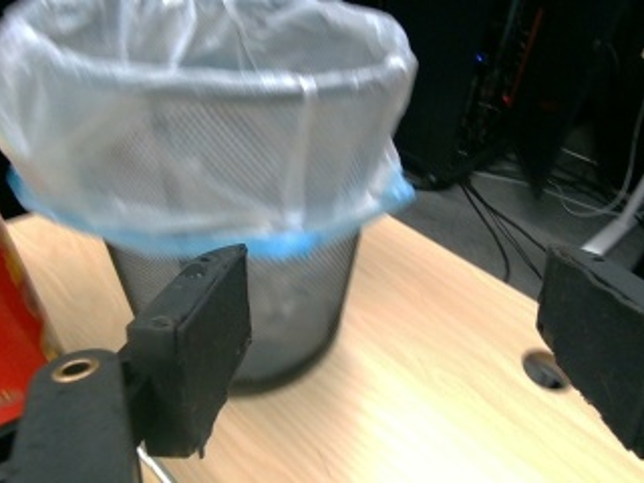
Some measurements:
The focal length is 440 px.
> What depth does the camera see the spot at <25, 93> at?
about 21.9 centimetres
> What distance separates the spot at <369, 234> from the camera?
about 57.3 centimetres
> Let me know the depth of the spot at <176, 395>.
about 7.0 centimetres
